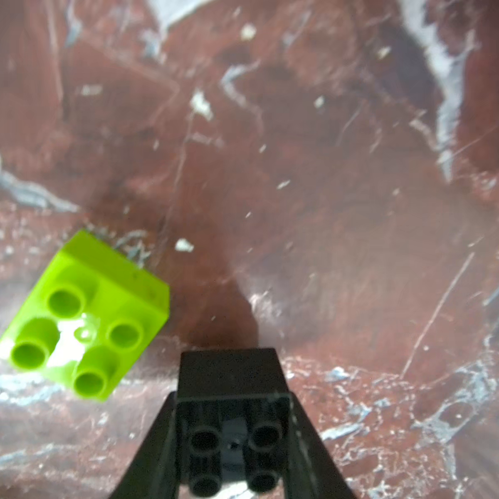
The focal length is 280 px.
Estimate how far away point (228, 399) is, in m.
0.077
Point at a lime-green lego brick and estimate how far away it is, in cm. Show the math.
Position in the image: (90, 317)
Endpoints: (33, 288), (138, 357)
Size in the image = sqrt((138 - 33)**2 + (357 - 288)**2) = 126 px
True size ~ 3.1 cm
Depth = focal length * true size / size in the image = 280 * 3.1 / 126 = 6.9 cm
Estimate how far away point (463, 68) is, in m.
0.093
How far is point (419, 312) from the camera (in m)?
0.122
